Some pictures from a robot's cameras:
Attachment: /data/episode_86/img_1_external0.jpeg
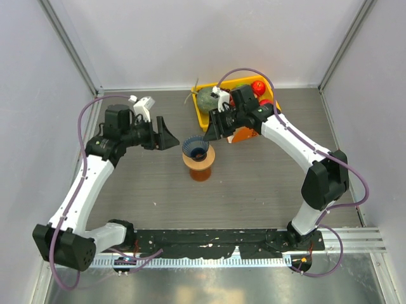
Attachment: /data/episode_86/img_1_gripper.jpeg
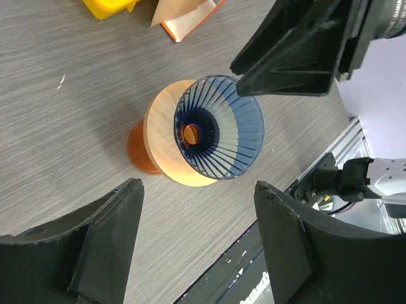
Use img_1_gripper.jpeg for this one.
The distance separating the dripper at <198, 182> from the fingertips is thirteen centimetres.
